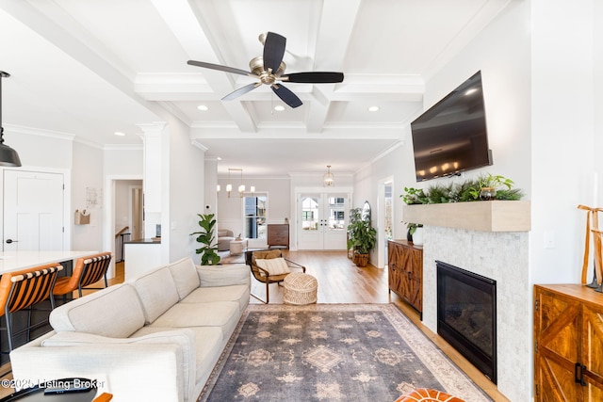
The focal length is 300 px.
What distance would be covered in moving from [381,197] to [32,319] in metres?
5.91

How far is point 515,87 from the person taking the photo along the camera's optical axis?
2064 millimetres

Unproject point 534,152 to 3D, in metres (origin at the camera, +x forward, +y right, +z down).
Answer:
(1.92, 1.50, -0.32)

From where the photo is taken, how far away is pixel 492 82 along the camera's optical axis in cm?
232

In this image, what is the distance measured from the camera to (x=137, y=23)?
2.33 metres

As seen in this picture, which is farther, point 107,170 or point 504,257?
point 107,170

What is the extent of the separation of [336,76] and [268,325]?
106 inches

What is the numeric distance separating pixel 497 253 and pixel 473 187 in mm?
516

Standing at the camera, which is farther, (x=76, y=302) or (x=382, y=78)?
(x=382, y=78)

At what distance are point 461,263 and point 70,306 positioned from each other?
2.99 m

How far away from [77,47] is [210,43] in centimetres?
113

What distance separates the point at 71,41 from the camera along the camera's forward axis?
2377mm

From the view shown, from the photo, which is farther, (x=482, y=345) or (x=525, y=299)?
(x=482, y=345)

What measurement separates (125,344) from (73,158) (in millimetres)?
4811

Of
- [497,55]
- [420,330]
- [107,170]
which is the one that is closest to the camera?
[497,55]

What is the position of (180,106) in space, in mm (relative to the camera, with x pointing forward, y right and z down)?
(4223, -1712, -1332)

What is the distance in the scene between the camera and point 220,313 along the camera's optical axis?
2.62 m

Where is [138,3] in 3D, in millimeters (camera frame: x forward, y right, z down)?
(2104, -1145, -1393)

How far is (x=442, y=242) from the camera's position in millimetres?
3023

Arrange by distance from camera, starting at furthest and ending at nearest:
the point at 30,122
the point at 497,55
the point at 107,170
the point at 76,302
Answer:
the point at 107,170
the point at 30,122
the point at 497,55
the point at 76,302

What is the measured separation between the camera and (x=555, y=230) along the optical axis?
76.0 inches

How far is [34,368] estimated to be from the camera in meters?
1.57

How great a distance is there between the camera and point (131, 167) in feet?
18.9
